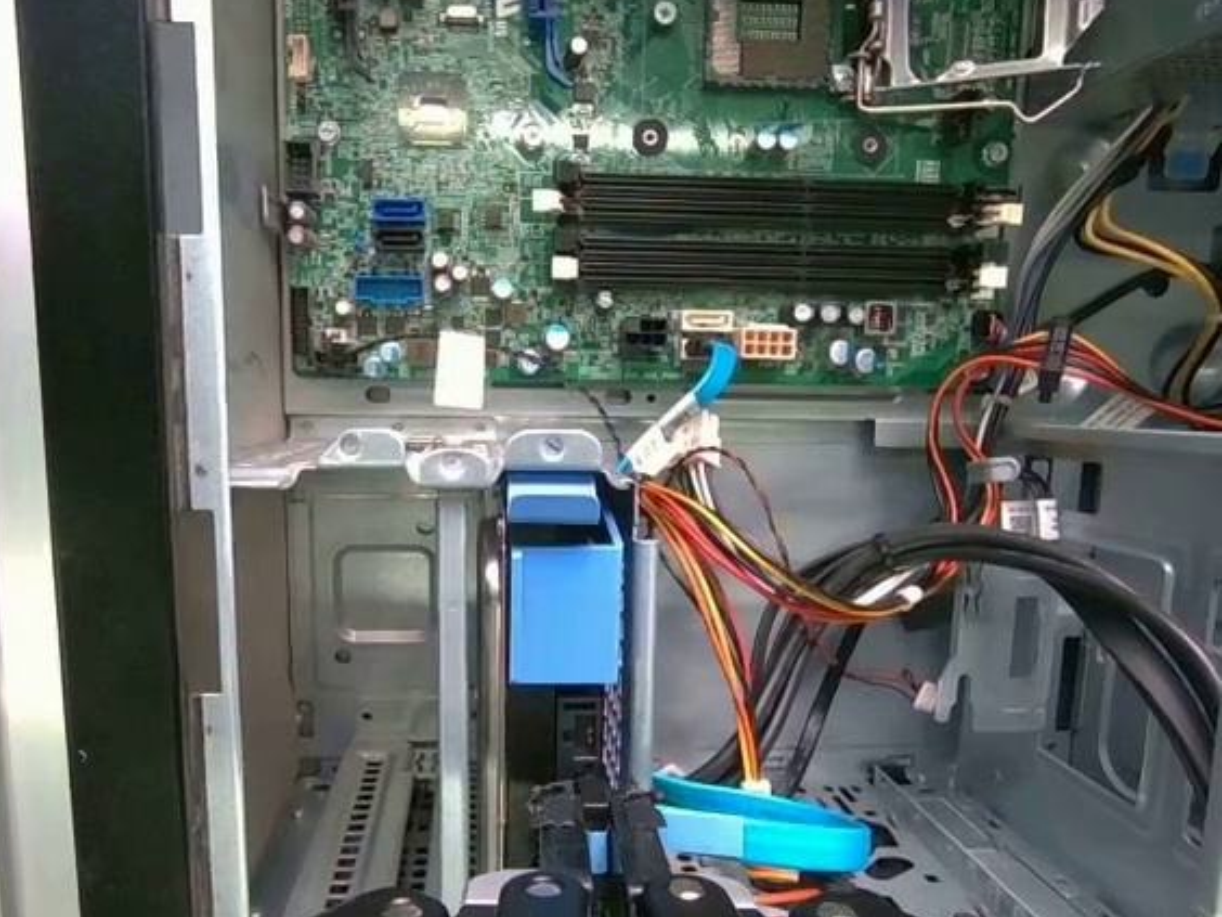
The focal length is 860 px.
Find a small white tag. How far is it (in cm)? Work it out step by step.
Pixel: (458, 378)
Edges: (459, 332), (459, 408)
Apparent span = 408 − 332 = 76 px
Real span ≈ 2.2 cm
Depth = focal length × real span / apparent span = 860 × 2.2 / 76 = 24.9 cm
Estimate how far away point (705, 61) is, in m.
0.288
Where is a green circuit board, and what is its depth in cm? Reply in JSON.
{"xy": [425, 94], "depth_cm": 28.5}
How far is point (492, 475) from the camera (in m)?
0.158
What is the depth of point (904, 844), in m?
0.290
